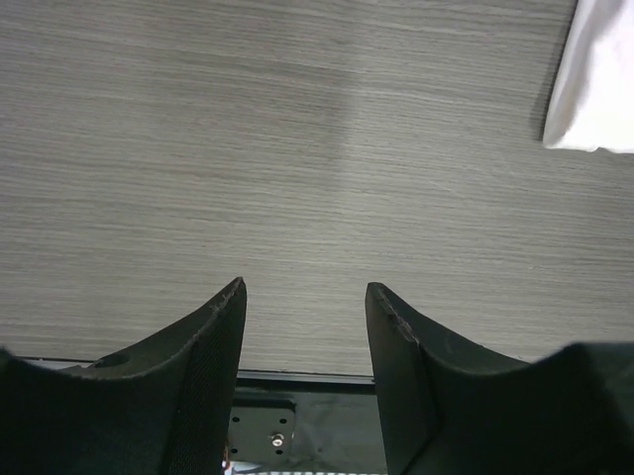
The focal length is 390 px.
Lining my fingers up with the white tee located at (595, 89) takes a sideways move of 16.7 cm right.
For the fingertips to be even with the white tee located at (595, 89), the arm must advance 12.9 cm.
